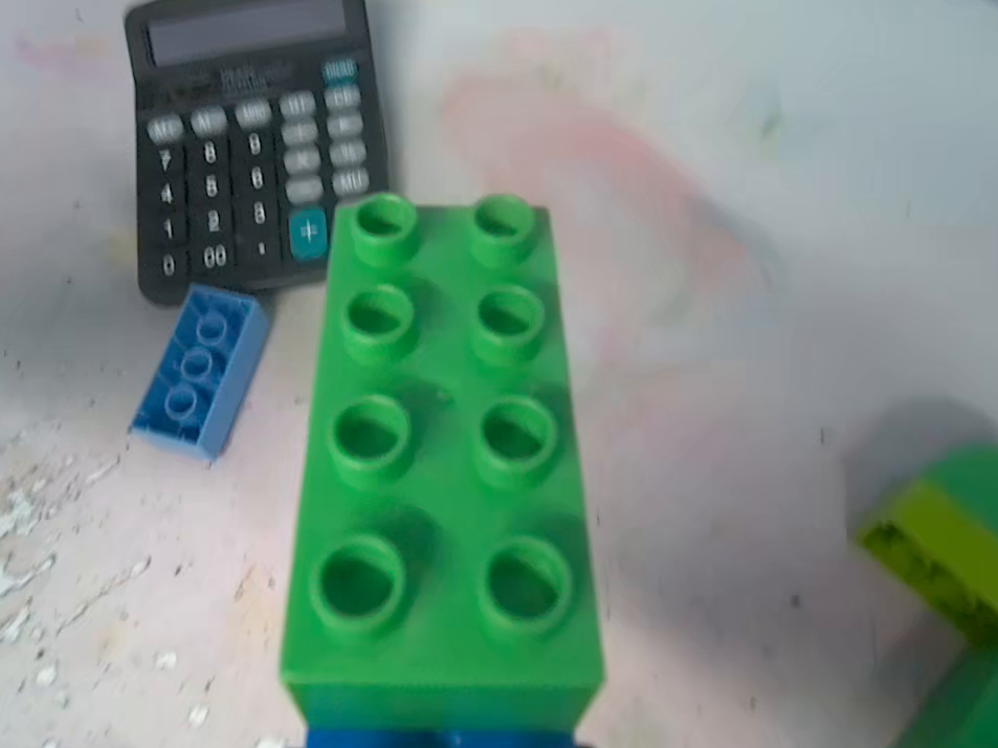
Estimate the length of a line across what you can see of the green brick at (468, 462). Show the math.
Actual size ≈ 3.1 cm
Endpoints: (306, 460), (579, 464)
Size in pixels = sqrt((579 - 306)^2 + (464 - 460)^2) = 273 px
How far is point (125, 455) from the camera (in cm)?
31.6
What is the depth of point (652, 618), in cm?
26.9
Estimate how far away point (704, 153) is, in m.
0.346
